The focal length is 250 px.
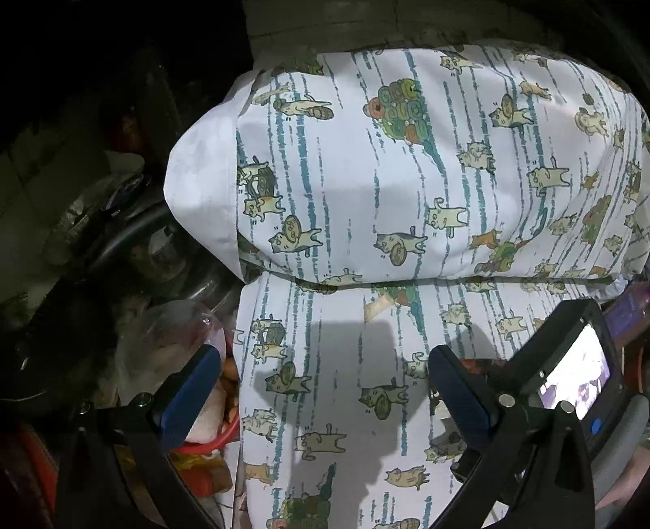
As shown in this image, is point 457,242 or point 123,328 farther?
point 123,328

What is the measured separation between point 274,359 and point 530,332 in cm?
33.8

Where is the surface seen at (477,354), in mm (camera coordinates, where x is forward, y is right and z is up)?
(247, 182, -96)

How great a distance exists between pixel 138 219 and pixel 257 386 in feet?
0.714

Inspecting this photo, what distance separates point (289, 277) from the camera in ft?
1.117

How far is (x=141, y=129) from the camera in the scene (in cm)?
33.6

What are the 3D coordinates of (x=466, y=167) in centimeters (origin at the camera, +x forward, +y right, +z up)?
(21.7, 14.9, 11.2)

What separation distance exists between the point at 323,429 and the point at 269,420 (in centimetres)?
5.9

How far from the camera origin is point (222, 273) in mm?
418

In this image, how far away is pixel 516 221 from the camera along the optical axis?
202 mm

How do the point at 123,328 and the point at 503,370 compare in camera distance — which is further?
the point at 123,328

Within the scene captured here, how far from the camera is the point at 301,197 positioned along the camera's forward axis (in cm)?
21.7

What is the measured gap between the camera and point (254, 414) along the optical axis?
23.6 centimetres

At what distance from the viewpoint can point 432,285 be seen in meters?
0.311

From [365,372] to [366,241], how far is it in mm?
141

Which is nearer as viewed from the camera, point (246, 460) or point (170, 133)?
point (246, 460)

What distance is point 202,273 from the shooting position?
374 mm

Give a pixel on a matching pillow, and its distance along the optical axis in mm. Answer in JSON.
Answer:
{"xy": [406, 170], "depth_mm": 210}
